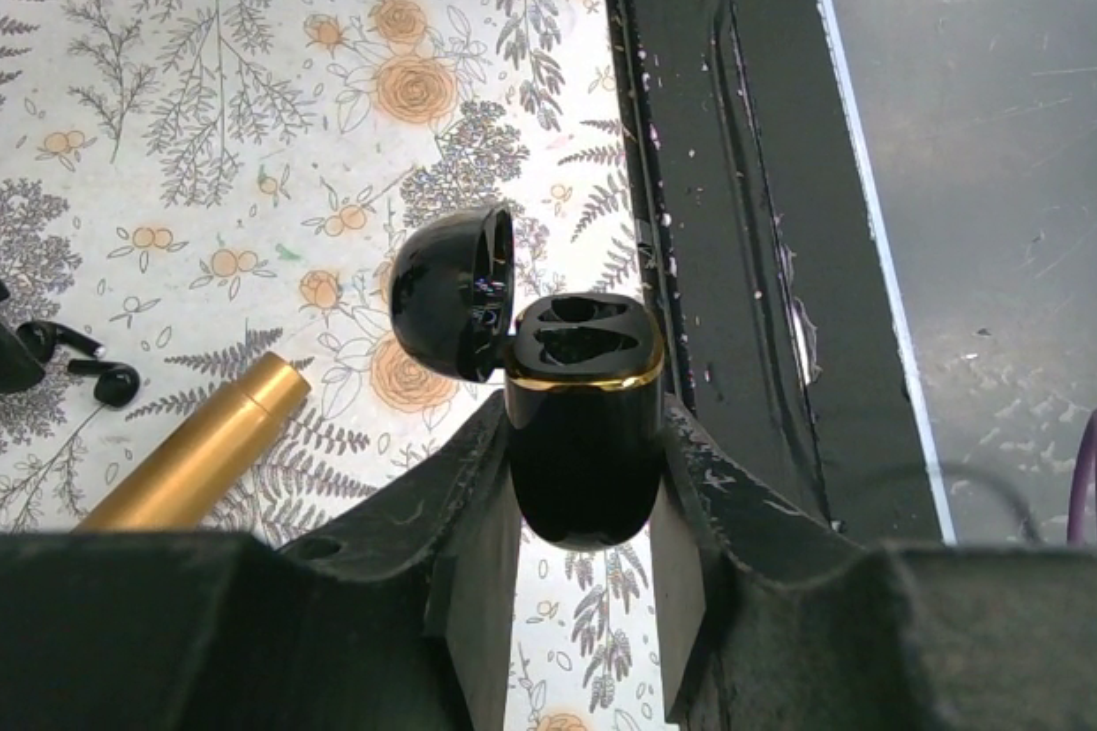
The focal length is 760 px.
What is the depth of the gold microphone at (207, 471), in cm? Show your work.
Real span ≈ 3.1 cm
Edges: (172, 435), (227, 492)
Span in the image = √((227 - 172)² + (492 - 435)²) = 79 px
Distance = focal length · real span / span in the image = 760 · 3.1 / 79 = 29.8 cm
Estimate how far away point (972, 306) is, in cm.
42.2
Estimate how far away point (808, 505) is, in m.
0.369
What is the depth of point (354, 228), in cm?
36.2
